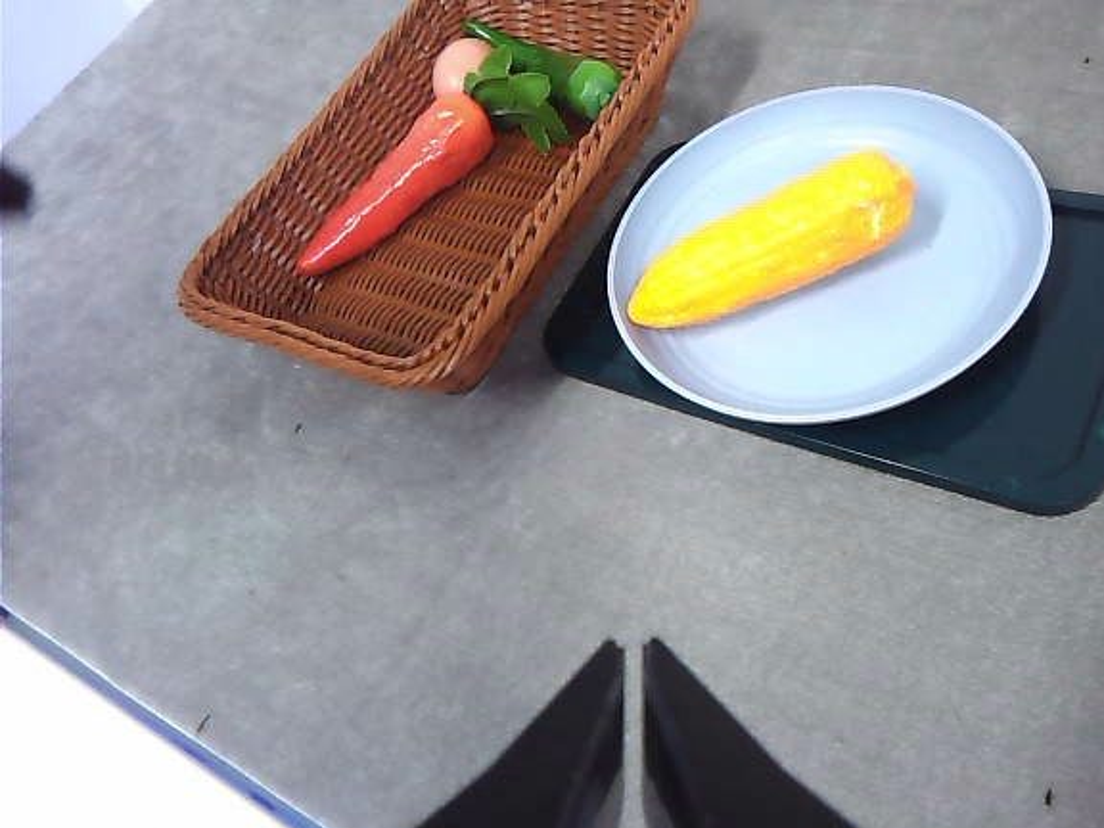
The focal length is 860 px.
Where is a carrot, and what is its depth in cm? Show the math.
Location: (449, 138)
Edge pixels: (315, 273), (481, 108)
Size in pixels = sqrt((481 - 315)**2 + (273 - 108)**2) = 234 px
Real size ~ 13.2 cm
Depth = focal length * real size / size in pixels = 860 * 13.2 / 234 = 48.5 cm
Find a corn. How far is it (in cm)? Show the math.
Location: (840, 211)
Edge pixels: (629, 315), (910, 179)
Size in pixels = sqrt((910 - 629)**2 + (315 - 179)**2) = 312 px
Real size ~ 13.7 cm
Depth = focal length * real size / size in pixels = 860 * 13.7 / 312 = 37.8 cm
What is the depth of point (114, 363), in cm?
53.2
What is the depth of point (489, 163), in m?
0.514
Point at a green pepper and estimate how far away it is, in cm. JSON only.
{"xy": [585, 85], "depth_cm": 44.9}
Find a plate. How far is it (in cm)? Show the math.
Location: (871, 336)
Edge pixels: (617, 329), (1042, 179)
Size in pixels = sqrt((1042 - 617)**2 + (329 - 179)**2) = 451 px
Real size ~ 19.6 cm
Depth = focal length * real size / size in pixels = 860 * 19.6 / 451 = 37.4 cm
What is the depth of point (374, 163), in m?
0.516
